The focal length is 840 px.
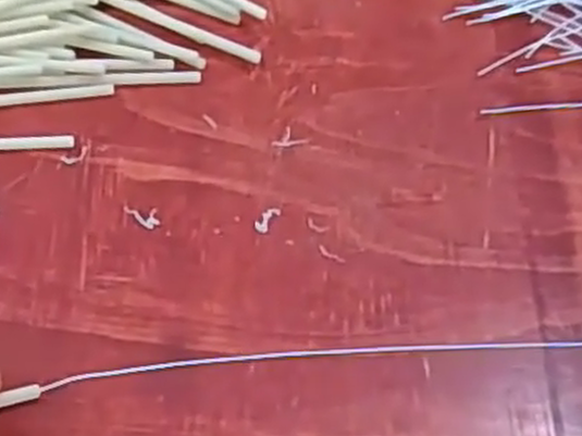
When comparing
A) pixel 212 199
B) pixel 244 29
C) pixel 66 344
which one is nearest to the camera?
pixel 66 344

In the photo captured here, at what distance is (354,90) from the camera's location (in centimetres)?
44.7

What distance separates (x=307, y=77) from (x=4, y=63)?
6.35 inches

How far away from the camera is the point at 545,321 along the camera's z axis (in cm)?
39.3

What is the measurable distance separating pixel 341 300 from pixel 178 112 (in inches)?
5.10

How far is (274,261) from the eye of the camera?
0.40 metres

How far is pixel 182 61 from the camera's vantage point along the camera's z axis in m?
0.44

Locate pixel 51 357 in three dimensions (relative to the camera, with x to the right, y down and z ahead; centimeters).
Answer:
(-10.6, 6.2, 36.6)

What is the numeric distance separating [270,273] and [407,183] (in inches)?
3.33

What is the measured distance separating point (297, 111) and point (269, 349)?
0.427 ft

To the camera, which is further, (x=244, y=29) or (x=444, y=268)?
(x=244, y=29)

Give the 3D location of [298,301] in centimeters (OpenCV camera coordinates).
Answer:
(0.3, 3.8, 39.0)

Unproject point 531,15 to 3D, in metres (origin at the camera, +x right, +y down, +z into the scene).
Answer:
(0.132, -0.112, 0.476)

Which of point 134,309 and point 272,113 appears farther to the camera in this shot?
point 272,113

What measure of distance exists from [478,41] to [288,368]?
213 mm

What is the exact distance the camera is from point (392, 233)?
0.41m

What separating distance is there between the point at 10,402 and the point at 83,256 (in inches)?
3.03

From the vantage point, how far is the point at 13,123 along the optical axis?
42.3cm

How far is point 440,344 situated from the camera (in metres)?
0.38

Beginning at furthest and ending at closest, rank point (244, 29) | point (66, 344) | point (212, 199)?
point (244, 29), point (212, 199), point (66, 344)

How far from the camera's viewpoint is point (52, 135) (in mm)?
421

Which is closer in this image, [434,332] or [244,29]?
[434,332]

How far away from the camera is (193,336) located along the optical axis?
14.84 inches
